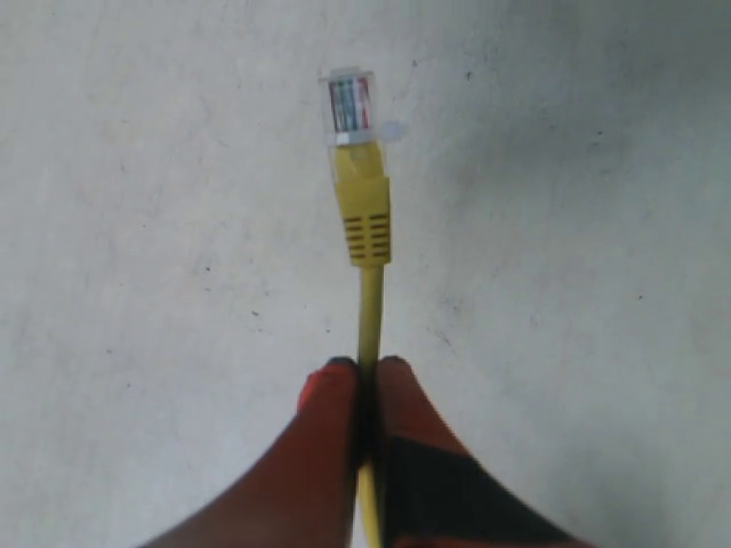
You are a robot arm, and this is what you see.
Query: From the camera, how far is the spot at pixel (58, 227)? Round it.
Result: 21 cm.
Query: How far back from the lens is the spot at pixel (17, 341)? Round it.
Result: 21 cm.
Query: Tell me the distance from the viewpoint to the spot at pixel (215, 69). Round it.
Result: 20 cm.
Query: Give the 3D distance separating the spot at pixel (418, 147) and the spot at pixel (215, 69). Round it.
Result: 8 cm.
